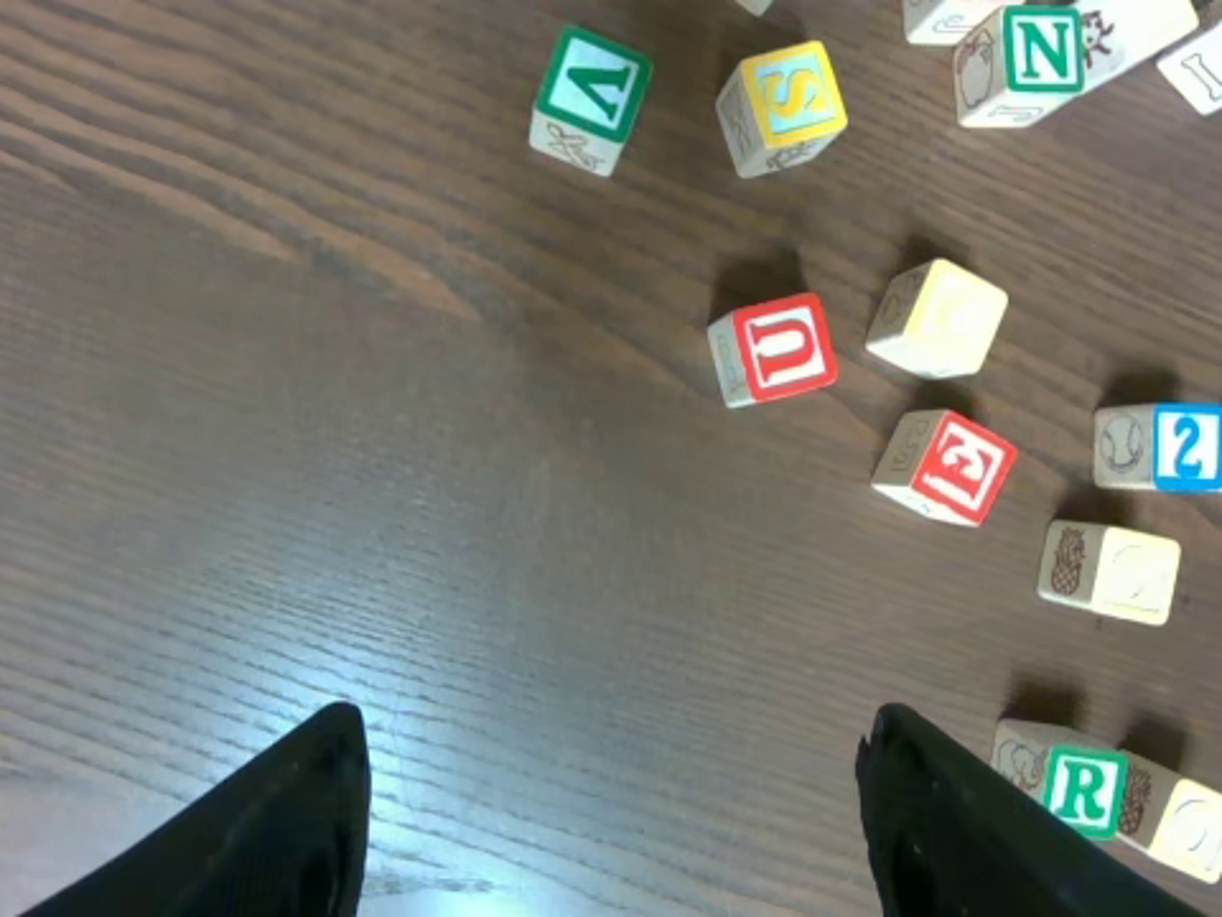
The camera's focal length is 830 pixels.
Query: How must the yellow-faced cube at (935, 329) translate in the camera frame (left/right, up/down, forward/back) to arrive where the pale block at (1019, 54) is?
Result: right 3.1 centimeters, up 9.3 centimeters, forward 0.5 centimeters
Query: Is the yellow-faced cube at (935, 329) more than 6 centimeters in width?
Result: no
